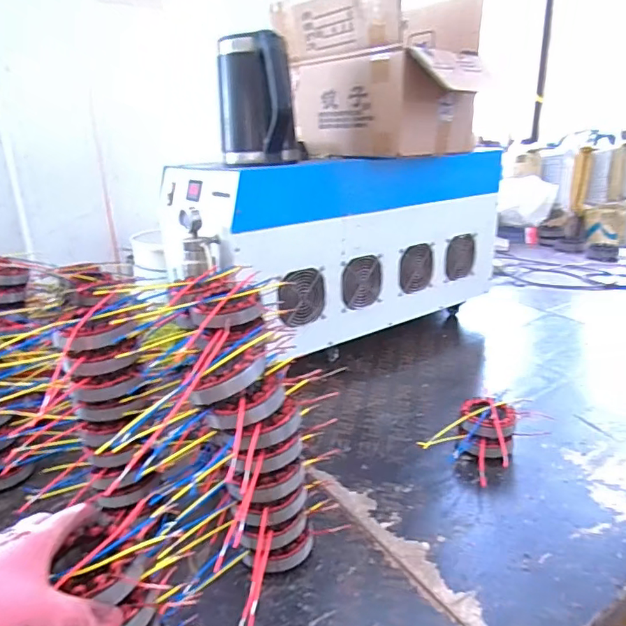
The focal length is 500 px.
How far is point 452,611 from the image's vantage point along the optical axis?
0.515m

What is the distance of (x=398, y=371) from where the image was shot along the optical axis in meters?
1.069

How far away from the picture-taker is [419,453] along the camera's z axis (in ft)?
2.554

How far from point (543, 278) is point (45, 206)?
1.560 m

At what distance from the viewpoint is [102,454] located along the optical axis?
0.609 metres

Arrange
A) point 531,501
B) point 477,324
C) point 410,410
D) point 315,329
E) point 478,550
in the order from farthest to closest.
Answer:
point 477,324 > point 315,329 > point 410,410 > point 531,501 > point 478,550

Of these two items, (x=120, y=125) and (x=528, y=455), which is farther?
(x=120, y=125)

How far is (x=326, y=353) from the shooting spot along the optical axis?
1.080 metres

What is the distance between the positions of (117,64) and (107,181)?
0.344m

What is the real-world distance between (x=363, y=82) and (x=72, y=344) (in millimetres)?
708

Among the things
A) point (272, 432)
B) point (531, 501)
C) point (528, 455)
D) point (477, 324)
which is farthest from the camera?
point (477, 324)

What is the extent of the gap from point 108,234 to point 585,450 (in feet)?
4.644

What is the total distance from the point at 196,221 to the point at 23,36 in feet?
3.142

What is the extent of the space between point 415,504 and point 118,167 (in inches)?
53.20

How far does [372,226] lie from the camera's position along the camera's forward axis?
3.410 feet

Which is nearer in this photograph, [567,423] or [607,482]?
[607,482]

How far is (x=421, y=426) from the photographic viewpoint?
85.9 centimetres

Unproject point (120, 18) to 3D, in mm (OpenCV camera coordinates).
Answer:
(-561, -861, 1452)

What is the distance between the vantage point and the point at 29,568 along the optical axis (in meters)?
0.350

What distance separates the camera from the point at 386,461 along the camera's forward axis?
2.494ft

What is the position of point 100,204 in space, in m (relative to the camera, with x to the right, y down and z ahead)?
(-0.662, -0.338, 1.548)

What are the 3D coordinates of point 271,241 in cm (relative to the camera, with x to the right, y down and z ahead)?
(-7.6, -13.2, 92.3)

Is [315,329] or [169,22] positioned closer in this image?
[315,329]
